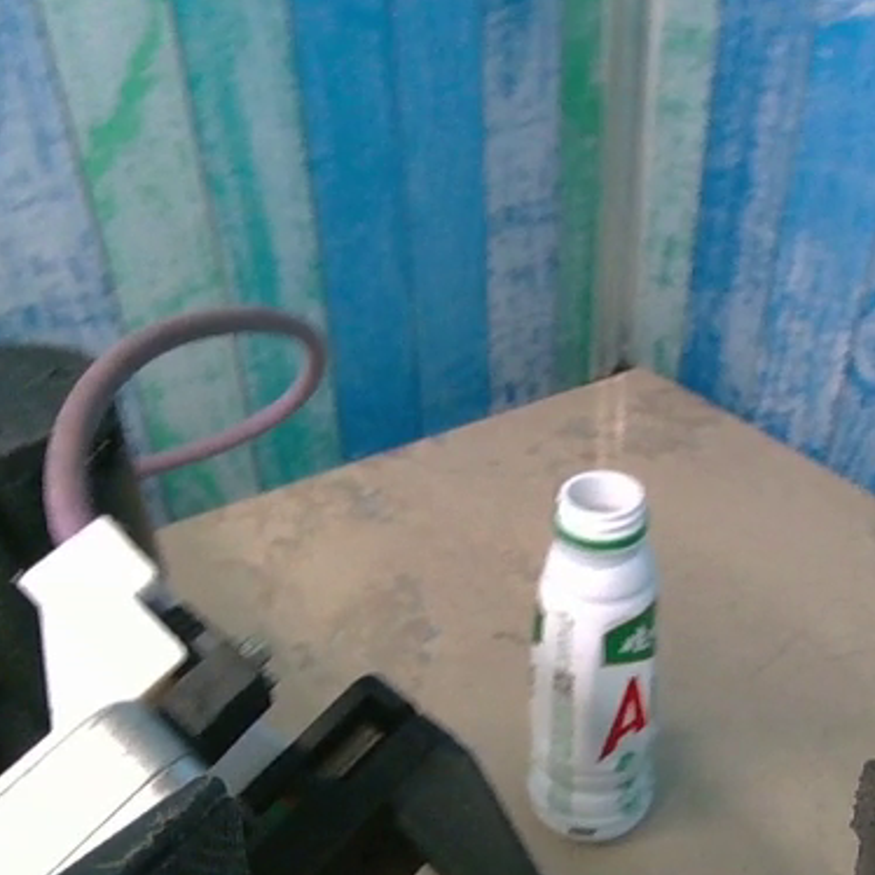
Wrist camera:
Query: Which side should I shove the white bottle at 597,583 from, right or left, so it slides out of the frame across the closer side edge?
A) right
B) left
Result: B
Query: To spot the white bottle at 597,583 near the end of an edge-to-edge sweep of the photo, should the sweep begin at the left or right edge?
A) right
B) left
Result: B
